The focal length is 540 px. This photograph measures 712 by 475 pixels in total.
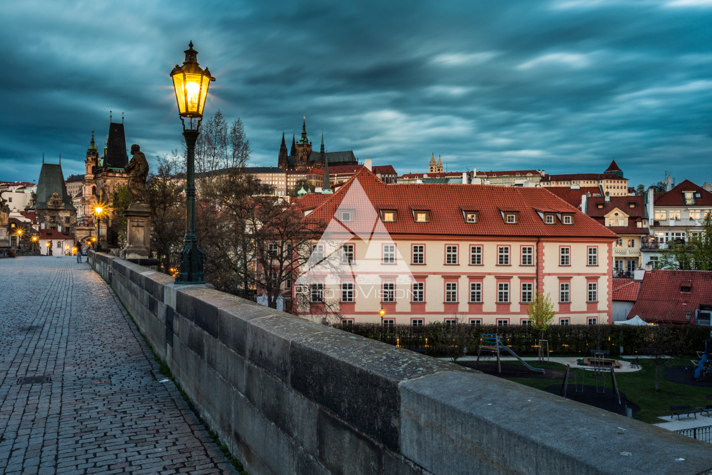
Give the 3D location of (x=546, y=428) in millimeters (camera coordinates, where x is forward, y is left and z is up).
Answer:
(1623, -573, -574)

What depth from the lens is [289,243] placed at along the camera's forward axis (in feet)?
96.5

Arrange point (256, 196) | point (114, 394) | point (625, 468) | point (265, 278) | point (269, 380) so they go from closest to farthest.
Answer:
point (625, 468) → point (269, 380) → point (114, 394) → point (265, 278) → point (256, 196)

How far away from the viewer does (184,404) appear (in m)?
6.18

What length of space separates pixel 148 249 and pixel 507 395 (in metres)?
22.9

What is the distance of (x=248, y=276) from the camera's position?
26.9 m

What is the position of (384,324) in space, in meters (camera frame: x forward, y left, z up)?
(38.66, -2.07, -6.24)

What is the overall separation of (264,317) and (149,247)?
2057 centimetres

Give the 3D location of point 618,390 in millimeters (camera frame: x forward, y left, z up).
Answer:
(25531, -12440, -7250)

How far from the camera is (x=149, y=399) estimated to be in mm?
6344

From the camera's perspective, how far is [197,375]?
5809 millimetres

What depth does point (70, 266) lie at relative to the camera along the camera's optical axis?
36.4 metres

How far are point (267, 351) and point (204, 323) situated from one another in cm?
194

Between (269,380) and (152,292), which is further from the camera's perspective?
(152,292)

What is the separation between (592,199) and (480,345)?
4469 centimetres

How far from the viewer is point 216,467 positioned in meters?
4.46

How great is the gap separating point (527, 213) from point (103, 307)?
38.0 meters

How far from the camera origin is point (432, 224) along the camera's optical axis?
142 ft

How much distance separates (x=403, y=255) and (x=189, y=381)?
3592 cm

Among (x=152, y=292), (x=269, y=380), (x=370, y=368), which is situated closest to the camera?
(x=370, y=368)

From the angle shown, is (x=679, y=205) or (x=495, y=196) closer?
(x=495, y=196)

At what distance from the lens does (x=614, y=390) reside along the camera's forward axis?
81.8ft

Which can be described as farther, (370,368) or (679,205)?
(679,205)
